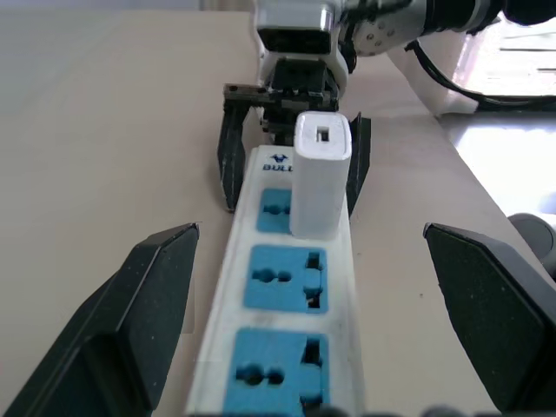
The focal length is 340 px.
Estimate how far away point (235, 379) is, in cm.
10.9
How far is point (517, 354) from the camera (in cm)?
6.4
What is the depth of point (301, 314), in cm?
12.5
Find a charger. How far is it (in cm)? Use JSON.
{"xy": [318, 179], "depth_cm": 13.4}
